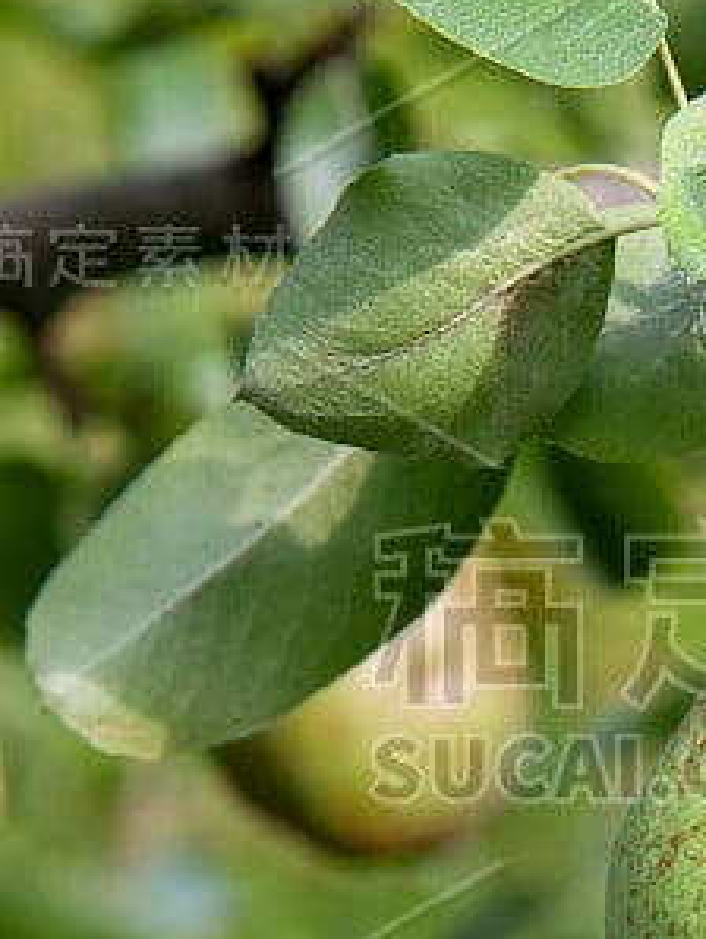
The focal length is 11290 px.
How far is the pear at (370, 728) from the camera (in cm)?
180.8
